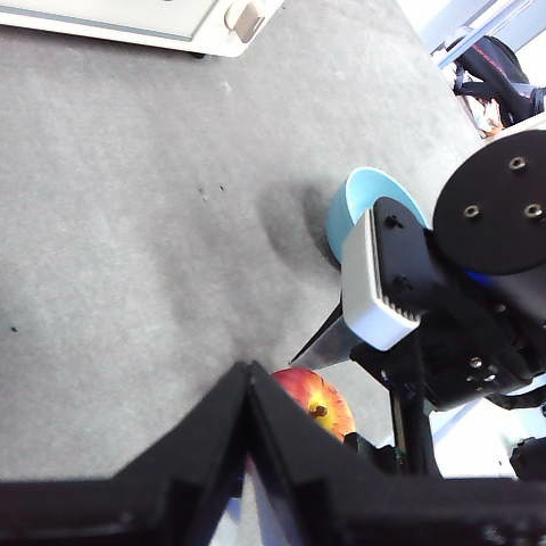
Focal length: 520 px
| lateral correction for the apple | right |
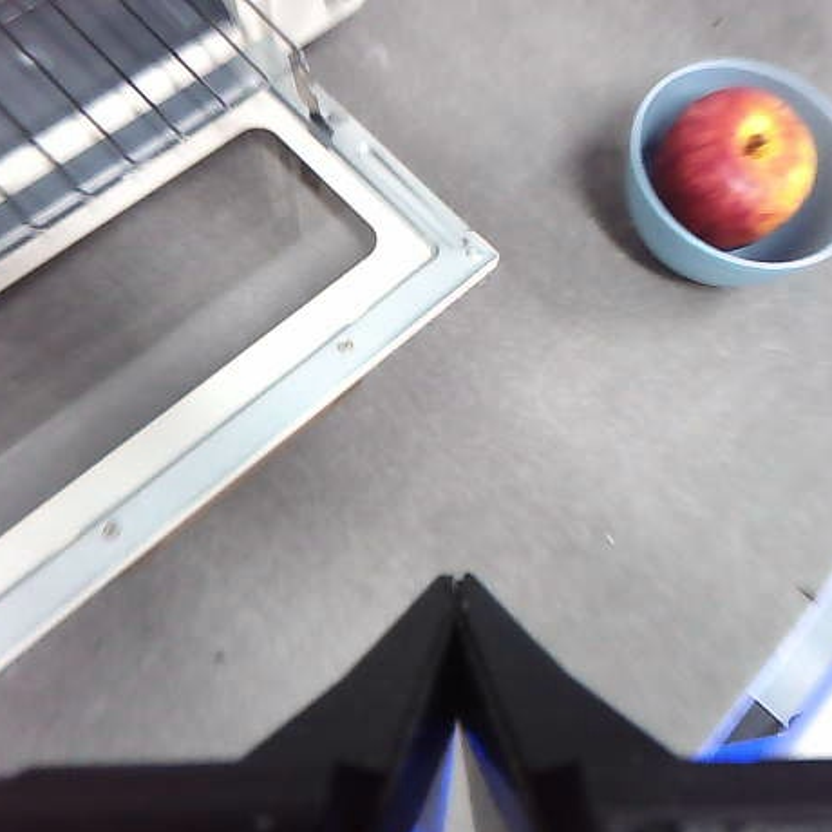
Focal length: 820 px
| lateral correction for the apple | right |
